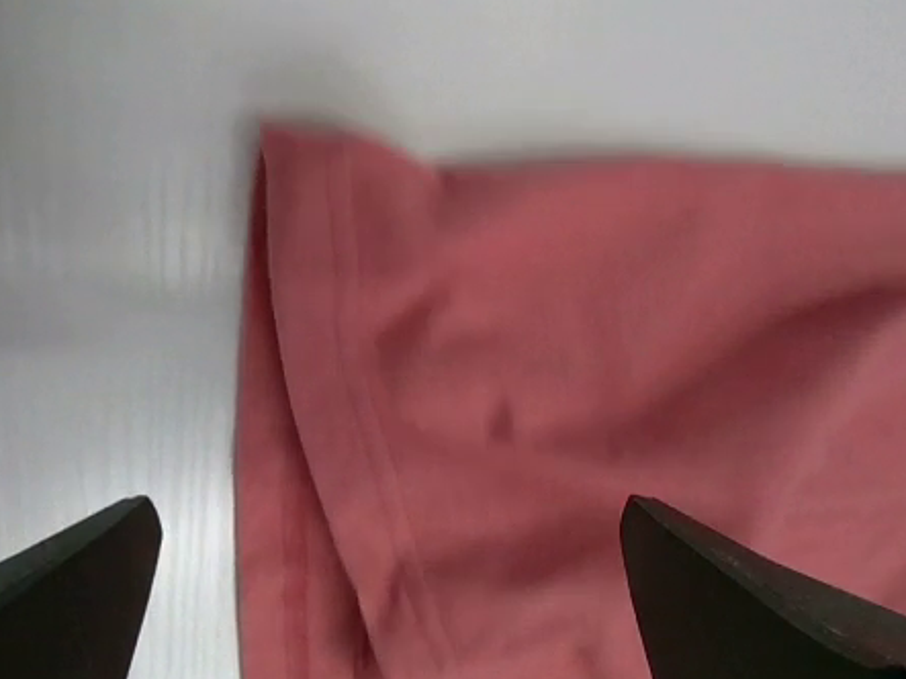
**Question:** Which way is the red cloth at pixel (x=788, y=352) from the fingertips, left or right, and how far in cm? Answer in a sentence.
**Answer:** The lateral move that lines the hand up with the red cloth at pixel (x=788, y=352) is 12.7 centimetres to the right.

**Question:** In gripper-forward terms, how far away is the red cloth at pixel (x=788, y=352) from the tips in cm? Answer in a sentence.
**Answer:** The red cloth at pixel (x=788, y=352) lies ahead of the gripper tips, along the gripper axis, by 9.7 centimetres.

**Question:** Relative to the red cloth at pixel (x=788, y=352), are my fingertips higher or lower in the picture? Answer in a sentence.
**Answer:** The fingertips are lower in the picture.

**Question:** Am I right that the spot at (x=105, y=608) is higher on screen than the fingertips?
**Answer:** No.

